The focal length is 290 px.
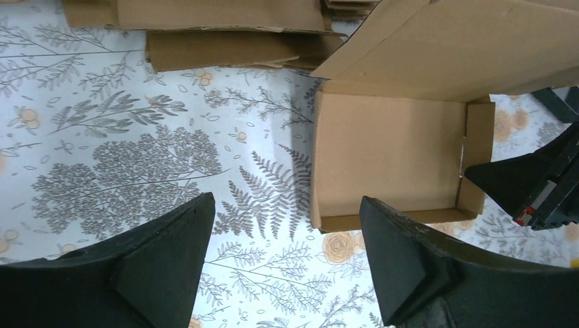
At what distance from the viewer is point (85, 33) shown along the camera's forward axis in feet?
0.823

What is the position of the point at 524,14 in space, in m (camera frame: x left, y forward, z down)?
(-0.125, 0.155, -0.081)

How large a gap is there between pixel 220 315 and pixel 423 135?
11.66 inches

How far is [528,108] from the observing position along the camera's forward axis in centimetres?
42.4

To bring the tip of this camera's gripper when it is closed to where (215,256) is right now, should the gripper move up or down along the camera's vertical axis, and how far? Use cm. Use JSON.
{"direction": "down", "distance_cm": 6.8}

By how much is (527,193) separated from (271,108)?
0.265 m

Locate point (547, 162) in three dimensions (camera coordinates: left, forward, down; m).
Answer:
(-0.236, 0.267, -0.004)

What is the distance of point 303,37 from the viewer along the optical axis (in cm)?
27.0

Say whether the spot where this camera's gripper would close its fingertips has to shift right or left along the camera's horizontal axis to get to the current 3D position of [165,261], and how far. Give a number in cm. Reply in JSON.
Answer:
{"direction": "left", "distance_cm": 3.8}

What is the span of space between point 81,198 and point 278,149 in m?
0.182

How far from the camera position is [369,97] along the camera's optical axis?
319mm

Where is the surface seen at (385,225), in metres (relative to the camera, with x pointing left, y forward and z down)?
(-0.035, 0.109, 0.022)

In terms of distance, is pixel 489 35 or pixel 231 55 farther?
pixel 231 55

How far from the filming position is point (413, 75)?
0.252 meters

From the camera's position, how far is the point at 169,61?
22.7cm

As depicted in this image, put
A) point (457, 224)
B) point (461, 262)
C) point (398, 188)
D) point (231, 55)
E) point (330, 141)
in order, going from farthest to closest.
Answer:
point (457, 224)
point (398, 188)
point (330, 141)
point (231, 55)
point (461, 262)

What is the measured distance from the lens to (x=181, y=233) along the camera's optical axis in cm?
10.6

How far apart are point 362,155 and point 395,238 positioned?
23.5cm

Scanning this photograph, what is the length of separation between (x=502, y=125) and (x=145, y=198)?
1.514ft

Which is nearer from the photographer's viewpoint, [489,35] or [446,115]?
[489,35]

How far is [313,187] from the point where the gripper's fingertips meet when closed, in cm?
15.0

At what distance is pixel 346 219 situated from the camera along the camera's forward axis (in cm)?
32.2

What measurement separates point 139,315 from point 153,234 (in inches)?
0.90

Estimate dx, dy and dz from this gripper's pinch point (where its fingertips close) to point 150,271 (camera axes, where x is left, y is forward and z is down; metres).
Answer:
(0.038, -0.066, 0.011)

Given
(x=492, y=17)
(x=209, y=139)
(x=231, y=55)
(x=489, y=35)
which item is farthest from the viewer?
(x=209, y=139)

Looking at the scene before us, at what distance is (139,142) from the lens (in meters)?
0.264

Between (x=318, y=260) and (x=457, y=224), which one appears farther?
(x=457, y=224)
